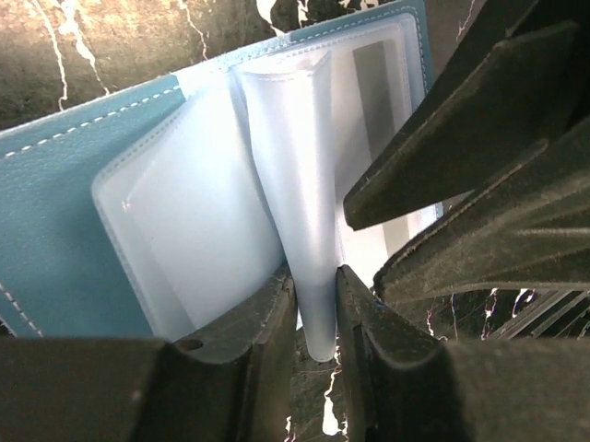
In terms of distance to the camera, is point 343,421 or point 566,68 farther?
point 343,421

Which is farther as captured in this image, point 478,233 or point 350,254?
point 350,254

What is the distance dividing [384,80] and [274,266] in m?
0.076

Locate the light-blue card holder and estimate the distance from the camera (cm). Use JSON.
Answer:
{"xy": [29, 203], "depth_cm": 9.4}

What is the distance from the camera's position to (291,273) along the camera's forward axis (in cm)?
13.4

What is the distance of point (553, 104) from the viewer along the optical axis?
107 millimetres

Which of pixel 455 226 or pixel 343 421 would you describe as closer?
pixel 455 226

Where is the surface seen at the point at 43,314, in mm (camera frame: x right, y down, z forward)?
(-64, 24, 105)

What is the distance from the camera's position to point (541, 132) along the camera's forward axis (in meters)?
0.114

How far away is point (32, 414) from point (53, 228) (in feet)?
0.260

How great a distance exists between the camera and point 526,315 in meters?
0.291

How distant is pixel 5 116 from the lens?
0.311 feet

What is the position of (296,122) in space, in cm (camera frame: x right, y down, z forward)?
(0.1, -2.6, 10.6)

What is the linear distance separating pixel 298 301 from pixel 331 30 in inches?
3.57

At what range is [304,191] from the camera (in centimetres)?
11.7

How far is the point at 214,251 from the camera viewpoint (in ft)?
0.418

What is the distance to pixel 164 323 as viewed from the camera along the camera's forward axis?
0.400 feet

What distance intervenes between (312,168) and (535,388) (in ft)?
0.297
